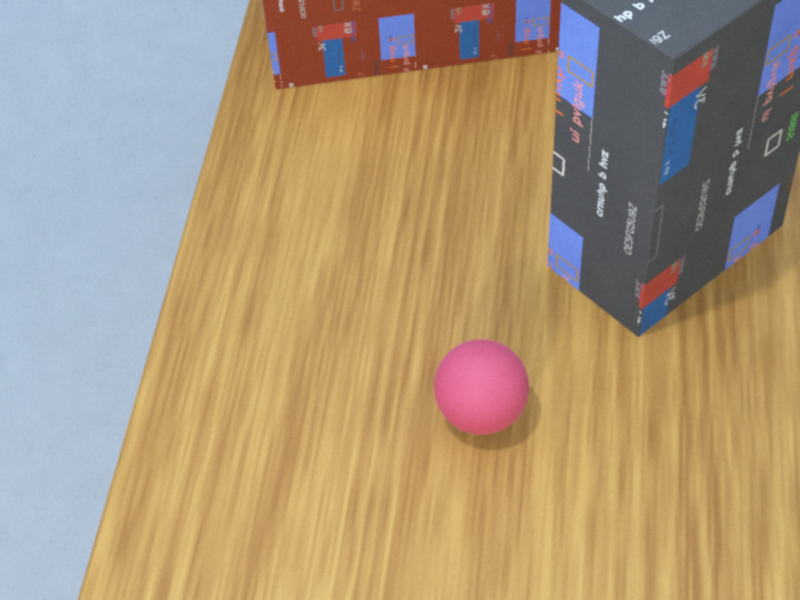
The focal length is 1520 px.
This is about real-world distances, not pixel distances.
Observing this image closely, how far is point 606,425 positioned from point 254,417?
0.151m

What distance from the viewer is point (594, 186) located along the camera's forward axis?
63.2 cm

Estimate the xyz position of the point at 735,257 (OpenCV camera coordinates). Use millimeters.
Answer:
(154, -19, 693)

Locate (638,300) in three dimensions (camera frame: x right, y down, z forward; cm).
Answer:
(10.3, 0.0, 65.4)

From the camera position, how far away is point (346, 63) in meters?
0.777

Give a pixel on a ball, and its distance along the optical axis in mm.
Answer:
(481, 386), 614 mm

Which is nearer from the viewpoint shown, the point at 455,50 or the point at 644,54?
the point at 644,54

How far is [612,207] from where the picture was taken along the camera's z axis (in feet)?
2.068

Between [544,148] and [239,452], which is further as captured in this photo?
[544,148]

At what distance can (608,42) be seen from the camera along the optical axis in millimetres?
571

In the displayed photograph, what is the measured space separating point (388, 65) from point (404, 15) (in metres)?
0.033

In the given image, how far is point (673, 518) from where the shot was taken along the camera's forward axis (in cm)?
61.3

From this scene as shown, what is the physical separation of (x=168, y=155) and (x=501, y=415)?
1.148 metres

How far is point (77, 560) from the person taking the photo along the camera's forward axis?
1.378 meters

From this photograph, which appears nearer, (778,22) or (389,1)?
(778,22)

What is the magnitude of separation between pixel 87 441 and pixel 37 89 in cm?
51.8

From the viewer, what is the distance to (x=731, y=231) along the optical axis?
672 millimetres

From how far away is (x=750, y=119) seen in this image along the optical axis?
2.028 ft
